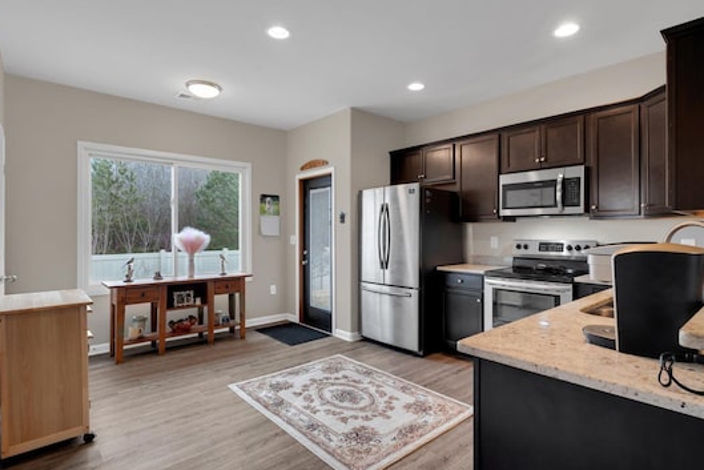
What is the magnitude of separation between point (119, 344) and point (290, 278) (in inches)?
87.0

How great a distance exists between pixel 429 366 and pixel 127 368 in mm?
2759

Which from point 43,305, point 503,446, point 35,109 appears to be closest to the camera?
point 503,446

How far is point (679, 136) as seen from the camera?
6.47 ft

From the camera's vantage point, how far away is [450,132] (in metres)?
4.54

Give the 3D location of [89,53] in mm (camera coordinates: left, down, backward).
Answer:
(2098, -1449, -3058)

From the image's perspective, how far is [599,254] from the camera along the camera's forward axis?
109 inches

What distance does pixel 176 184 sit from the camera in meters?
4.49

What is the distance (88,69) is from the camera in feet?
11.0

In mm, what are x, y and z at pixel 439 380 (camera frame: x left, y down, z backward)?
(-735, 1212, -3229)

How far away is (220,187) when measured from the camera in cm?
486

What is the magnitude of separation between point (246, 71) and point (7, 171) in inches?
91.6

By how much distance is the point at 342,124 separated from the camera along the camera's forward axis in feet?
14.7

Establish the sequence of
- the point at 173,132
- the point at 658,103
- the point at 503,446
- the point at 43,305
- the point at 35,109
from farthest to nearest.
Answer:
the point at 173,132
the point at 35,109
the point at 658,103
the point at 43,305
the point at 503,446

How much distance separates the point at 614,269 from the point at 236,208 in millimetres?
4499

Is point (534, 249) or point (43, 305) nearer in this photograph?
point (43, 305)

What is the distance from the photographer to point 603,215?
3.21 metres

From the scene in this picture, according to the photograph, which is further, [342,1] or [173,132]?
[173,132]

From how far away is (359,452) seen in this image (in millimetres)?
2176

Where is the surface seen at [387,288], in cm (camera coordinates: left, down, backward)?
(-38, 57, -412)

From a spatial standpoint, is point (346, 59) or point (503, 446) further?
point (346, 59)

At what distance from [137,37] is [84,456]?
276cm

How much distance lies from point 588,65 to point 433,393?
3063 millimetres
